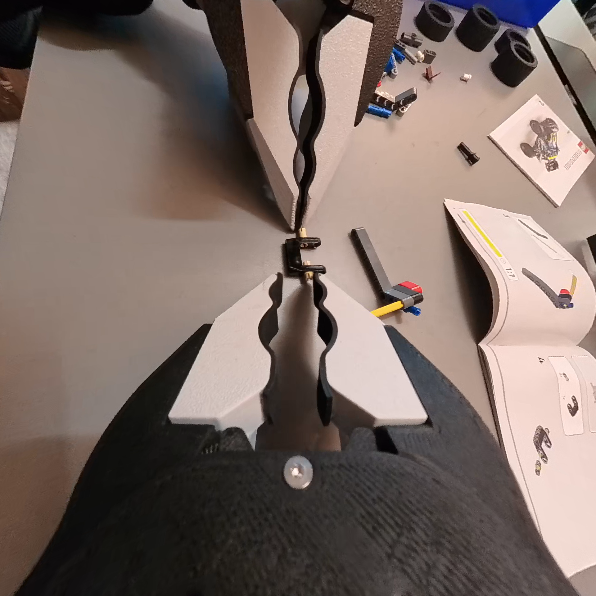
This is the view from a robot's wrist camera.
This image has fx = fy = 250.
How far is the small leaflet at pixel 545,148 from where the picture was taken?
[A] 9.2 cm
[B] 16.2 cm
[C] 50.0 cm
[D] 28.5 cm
[D] 28.5 cm

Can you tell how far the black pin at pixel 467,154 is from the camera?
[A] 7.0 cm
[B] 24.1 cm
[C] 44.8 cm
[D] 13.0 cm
[B] 24.1 cm

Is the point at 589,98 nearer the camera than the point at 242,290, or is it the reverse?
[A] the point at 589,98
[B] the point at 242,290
[B] the point at 242,290

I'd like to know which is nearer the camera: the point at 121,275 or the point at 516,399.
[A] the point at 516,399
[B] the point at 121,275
[B] the point at 121,275

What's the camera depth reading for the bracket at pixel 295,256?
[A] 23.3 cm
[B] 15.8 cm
[B] 15.8 cm

